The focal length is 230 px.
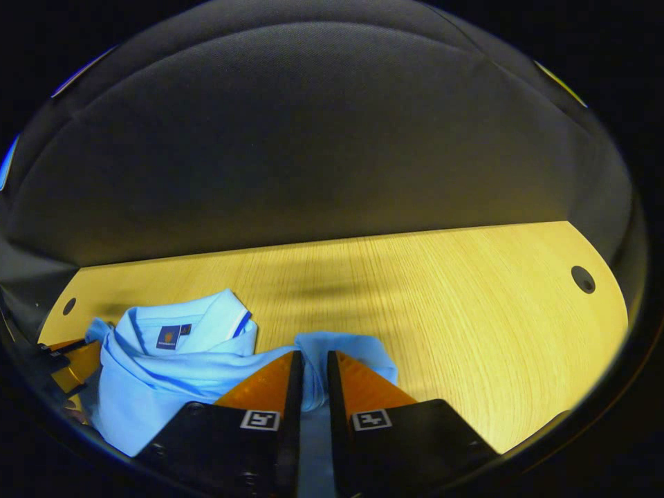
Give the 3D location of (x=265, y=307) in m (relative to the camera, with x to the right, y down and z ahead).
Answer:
(-0.055, 0.056, 0.176)

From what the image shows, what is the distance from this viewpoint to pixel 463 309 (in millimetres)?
150

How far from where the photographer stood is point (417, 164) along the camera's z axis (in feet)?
0.539

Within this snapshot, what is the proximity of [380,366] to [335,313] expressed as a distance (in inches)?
2.36

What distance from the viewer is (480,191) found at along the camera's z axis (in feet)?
0.612

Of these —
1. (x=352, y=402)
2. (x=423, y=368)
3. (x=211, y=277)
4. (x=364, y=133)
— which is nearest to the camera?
(x=352, y=402)

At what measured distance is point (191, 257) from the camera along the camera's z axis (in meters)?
0.242

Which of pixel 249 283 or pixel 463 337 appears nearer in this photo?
pixel 463 337

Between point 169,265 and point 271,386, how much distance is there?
0.242m

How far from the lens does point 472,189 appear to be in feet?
0.608

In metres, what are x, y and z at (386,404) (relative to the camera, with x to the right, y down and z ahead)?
(0.026, 0.076, 0.072)

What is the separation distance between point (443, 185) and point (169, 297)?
12.24 inches

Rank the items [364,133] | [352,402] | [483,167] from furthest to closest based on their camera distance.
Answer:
[483,167]
[364,133]
[352,402]

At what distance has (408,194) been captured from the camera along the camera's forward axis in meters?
0.191

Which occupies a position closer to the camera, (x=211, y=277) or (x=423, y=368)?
(x=423, y=368)

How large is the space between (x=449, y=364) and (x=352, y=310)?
8.9 centimetres

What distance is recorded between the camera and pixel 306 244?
9.40 inches

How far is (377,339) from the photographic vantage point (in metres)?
0.139

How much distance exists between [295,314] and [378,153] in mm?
158

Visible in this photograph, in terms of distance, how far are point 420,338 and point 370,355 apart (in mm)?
39

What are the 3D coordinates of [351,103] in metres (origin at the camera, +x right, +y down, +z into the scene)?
(0.016, -0.112, 0.120)

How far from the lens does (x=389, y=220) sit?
22.0 centimetres

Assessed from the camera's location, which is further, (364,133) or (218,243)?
(218,243)
